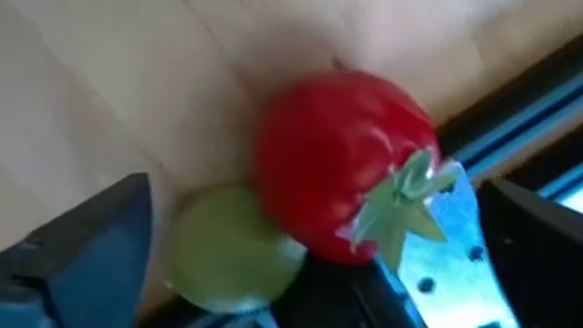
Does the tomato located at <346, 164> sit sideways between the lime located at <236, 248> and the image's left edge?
no
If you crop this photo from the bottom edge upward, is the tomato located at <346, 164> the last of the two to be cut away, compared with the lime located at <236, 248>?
yes
